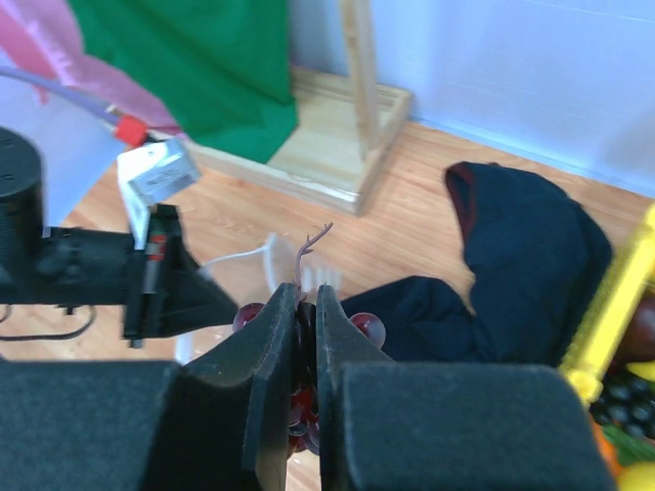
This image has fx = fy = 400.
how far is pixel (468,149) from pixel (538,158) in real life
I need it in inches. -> 4.4 in
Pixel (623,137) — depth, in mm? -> 549 mm
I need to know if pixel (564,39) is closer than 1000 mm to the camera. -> yes
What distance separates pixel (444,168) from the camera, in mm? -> 665 mm
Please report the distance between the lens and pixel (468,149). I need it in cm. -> 67.3 cm
